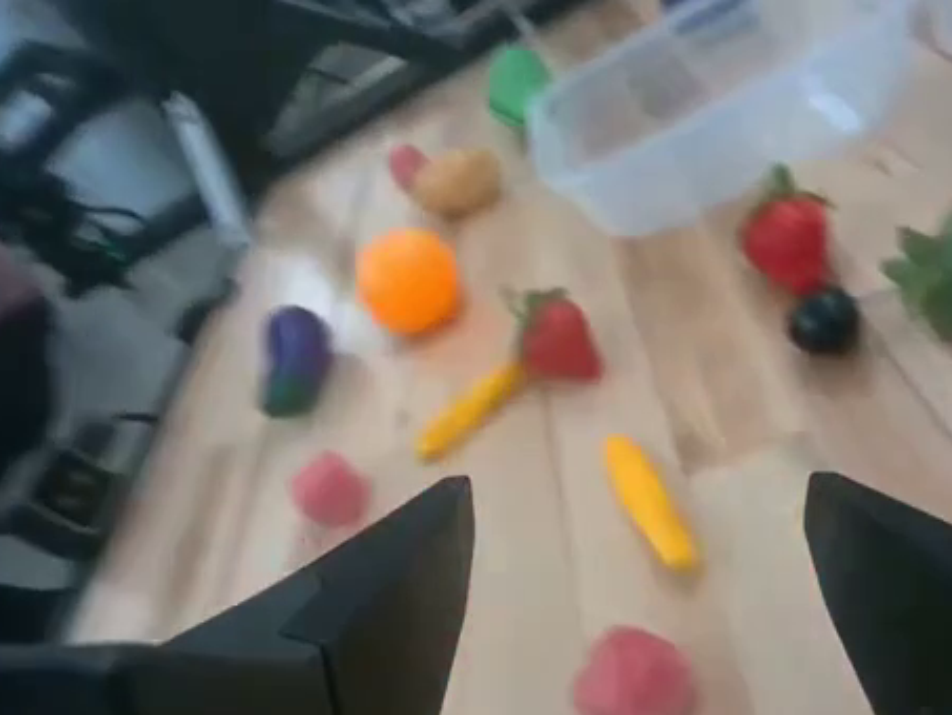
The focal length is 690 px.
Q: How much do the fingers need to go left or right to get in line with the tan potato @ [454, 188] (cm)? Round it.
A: 9 centimetres left.
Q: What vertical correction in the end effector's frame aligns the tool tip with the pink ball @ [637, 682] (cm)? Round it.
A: 8 centimetres down.
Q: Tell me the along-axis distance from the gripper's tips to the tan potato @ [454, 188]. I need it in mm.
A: Roughly 343 millimetres.
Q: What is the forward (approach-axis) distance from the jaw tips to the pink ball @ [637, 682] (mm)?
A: Roughly 38 millimetres.
